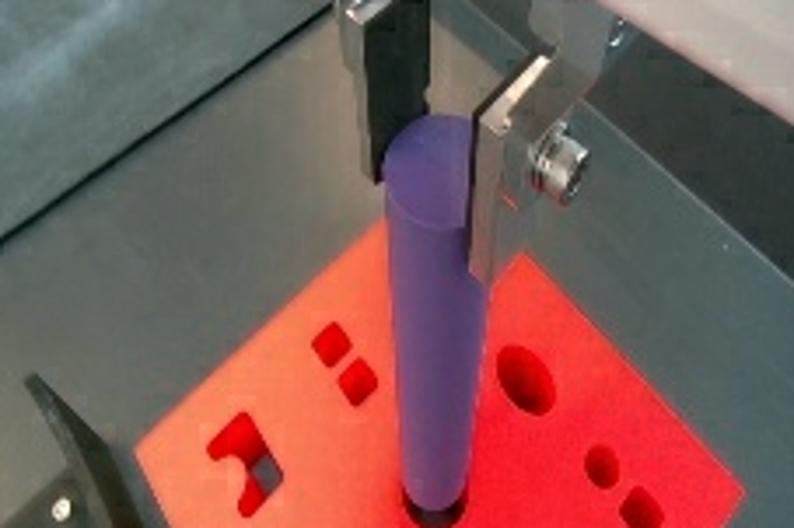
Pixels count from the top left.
How wide is the purple cylinder where the fingers would close on it in millimetres? 28
What's the biggest dimension of the purple cylinder in millimetres? 144
